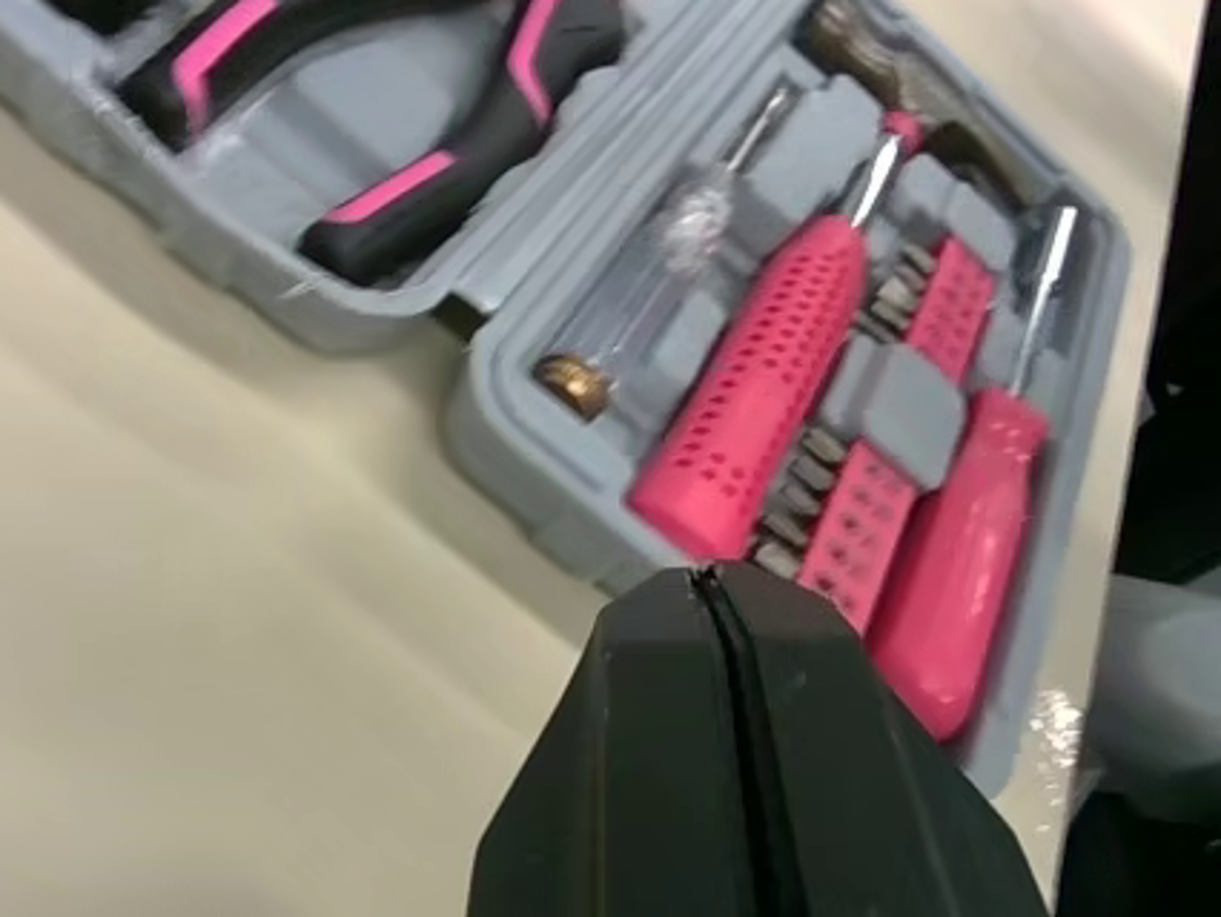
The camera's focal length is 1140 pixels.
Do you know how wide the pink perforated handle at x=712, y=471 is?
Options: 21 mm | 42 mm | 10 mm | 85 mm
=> 21 mm
